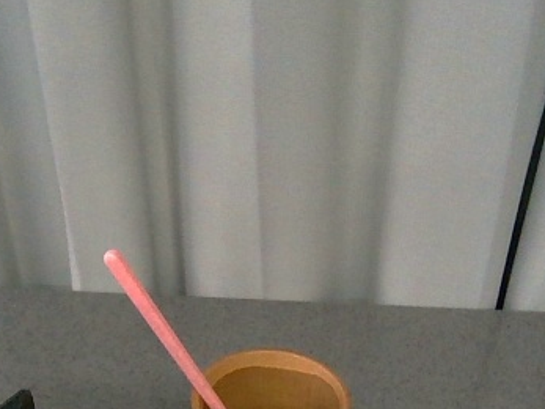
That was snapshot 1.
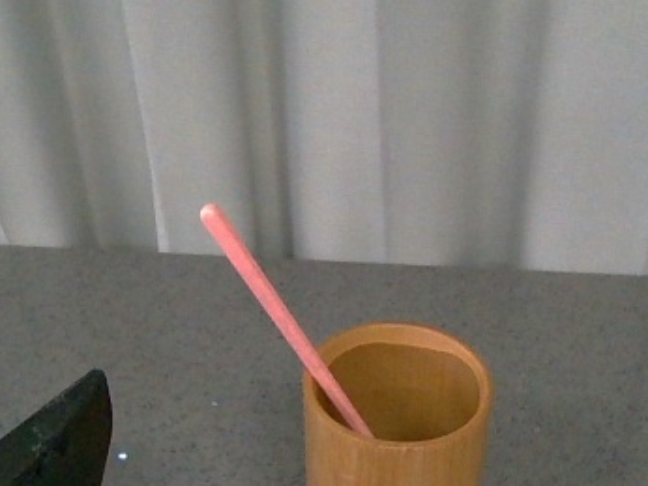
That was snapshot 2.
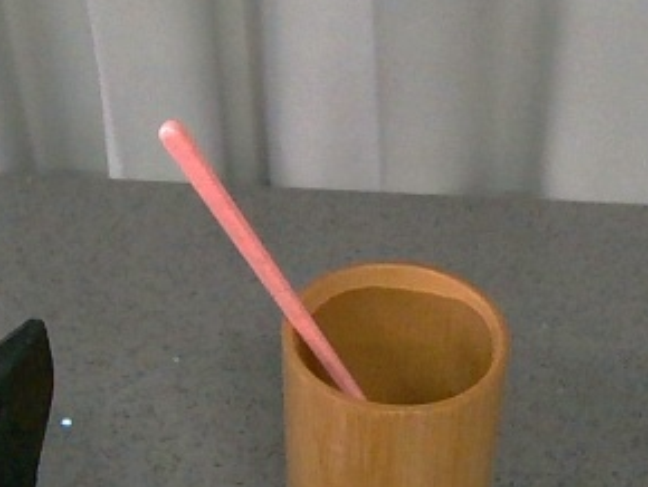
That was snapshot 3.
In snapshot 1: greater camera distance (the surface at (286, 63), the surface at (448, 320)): surface at (448, 320)
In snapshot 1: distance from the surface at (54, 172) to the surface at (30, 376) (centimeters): 19.4
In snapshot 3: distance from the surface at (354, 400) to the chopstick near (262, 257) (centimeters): 5.7
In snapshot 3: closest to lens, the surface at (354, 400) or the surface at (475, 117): surface at (354, 400)
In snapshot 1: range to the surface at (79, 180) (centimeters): 58.6
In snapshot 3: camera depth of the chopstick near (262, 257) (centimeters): 31.2
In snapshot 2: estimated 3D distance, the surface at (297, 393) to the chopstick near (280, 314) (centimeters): 21.4
